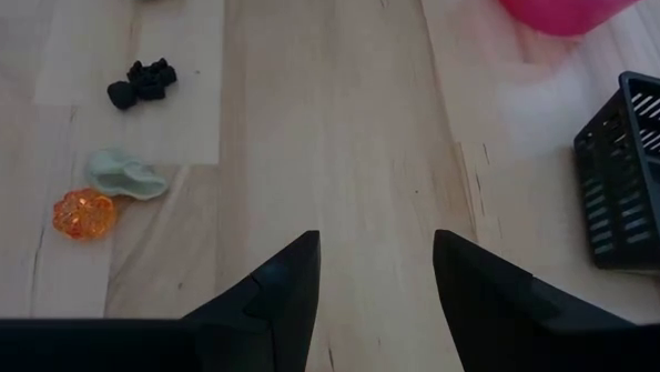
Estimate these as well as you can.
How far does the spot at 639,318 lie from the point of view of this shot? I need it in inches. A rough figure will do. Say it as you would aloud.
eight inches
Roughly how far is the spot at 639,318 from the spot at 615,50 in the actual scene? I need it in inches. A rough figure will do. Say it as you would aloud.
eight inches
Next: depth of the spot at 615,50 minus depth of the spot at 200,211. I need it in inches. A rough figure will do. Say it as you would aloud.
four inches
